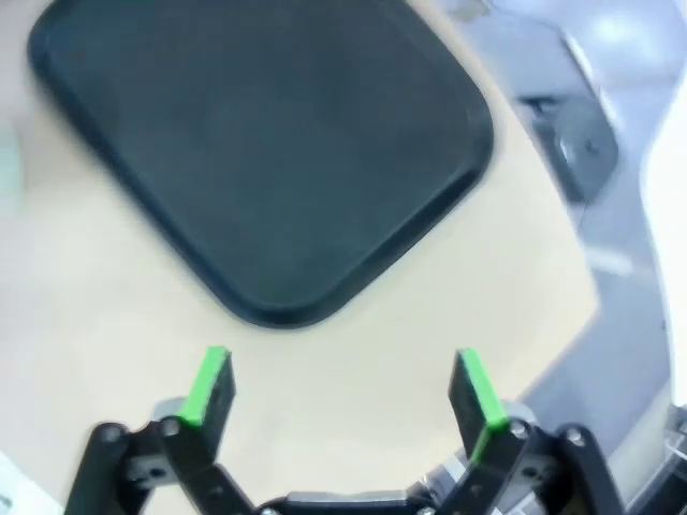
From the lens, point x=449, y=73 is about 28.2 cm away.
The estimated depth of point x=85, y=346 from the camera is 25.2 cm.
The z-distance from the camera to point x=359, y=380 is 31.9 cm.
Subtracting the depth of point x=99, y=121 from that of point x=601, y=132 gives 69.3 cm.
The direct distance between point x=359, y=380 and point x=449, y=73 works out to 26.7 cm.
